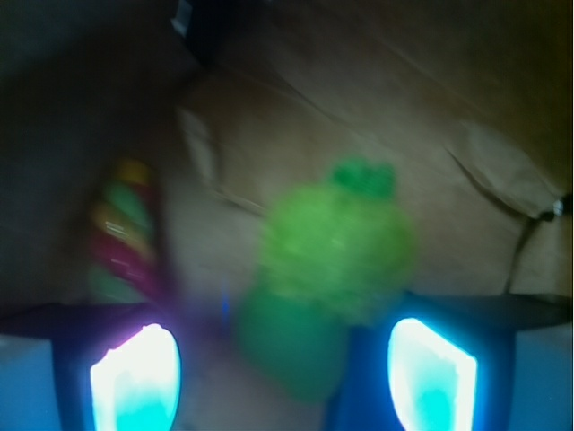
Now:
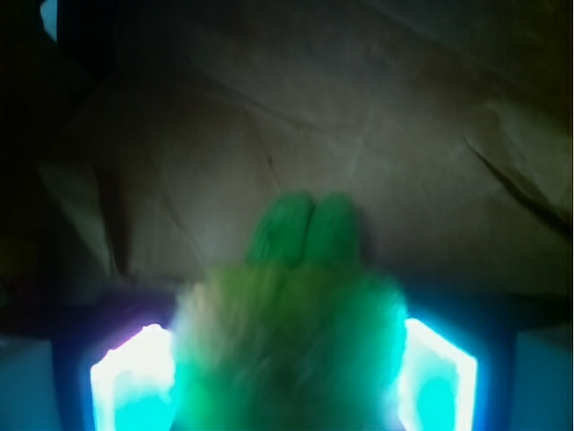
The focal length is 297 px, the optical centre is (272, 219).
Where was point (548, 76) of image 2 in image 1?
[501, 107]
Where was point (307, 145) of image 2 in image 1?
[339, 134]
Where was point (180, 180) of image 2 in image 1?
[253, 145]
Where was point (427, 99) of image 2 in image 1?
[422, 114]
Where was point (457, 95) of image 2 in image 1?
[442, 114]
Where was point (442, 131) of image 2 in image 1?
[430, 137]
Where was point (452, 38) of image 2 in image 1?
[442, 77]
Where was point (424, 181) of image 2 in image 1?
[414, 169]
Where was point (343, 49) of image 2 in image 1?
[372, 74]
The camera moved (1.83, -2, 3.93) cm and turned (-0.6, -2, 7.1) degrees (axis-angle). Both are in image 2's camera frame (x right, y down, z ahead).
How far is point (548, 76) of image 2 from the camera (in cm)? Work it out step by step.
In image 1: (501, 107)
Lens distortion: too large to triangulate
Depth by eye ≈ 6.2 cm
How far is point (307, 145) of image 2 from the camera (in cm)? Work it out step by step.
In image 1: (339, 134)
Lens distortion: small
Without the rotation = (339, 134) rotated by (0.6, 2, -7.1) degrees = (339, 122)
Shift in x = 339 - 307 = 32 px
Pixels from centre = 339 - 272 = 67 px
Depth = (focal length · move right - pixels from centre · move ahead) / shift = (297 · 1.83 - 67 · 3.93) / 32 = (543.51 - 263.31) / 32 = 280.2 / 32 = 8.8 cm
